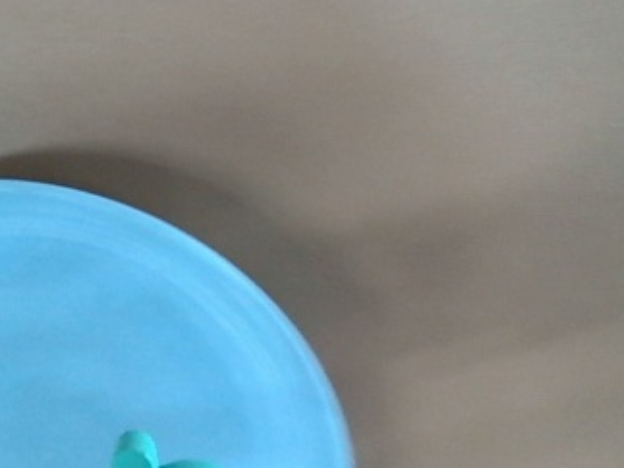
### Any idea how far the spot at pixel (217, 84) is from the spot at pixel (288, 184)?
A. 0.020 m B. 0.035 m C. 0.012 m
B

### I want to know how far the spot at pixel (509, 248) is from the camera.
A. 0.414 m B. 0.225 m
B

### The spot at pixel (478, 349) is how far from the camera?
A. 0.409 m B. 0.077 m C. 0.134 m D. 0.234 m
D

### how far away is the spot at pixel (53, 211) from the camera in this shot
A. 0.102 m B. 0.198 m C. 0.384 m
B

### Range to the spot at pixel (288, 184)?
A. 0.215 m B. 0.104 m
A

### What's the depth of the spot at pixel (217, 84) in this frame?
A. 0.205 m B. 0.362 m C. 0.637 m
A

